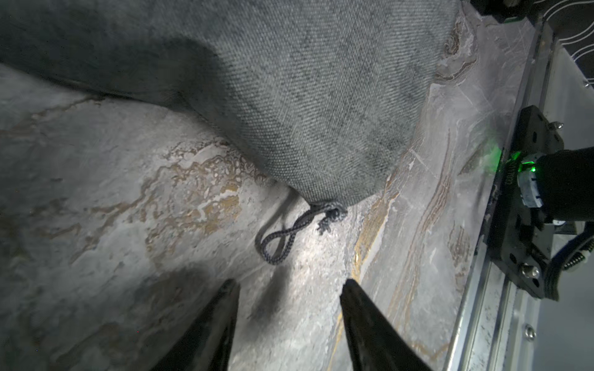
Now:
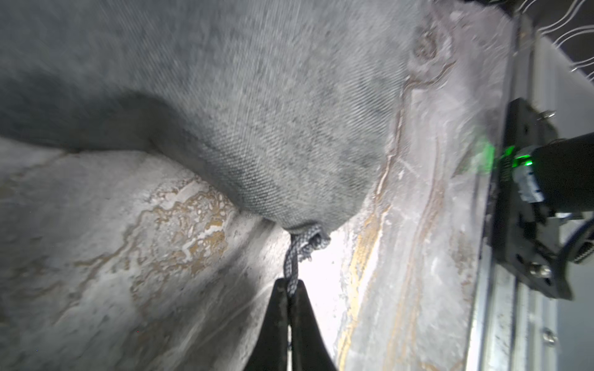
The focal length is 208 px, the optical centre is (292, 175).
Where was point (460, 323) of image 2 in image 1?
[450, 310]
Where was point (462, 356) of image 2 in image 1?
[449, 340]
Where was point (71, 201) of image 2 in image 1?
[91, 147]
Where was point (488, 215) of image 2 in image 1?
[488, 215]
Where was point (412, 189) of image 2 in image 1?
[420, 181]
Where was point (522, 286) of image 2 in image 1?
[511, 284]
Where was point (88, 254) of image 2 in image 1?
[106, 201]
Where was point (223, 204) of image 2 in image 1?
[239, 170]
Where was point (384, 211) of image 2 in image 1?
[391, 197]
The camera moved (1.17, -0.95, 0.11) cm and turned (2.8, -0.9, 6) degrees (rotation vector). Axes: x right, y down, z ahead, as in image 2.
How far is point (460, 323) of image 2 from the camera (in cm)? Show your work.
Match in image 1: (450, 310)
Lens distortion: small, but non-square pixels can throw off triangulation
Depth ≈ 15.8 cm
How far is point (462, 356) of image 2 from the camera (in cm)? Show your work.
Match in image 1: (449, 340)
Lens distortion: small, but non-square pixels can throw off triangulation
Depth ≈ 15.2 cm
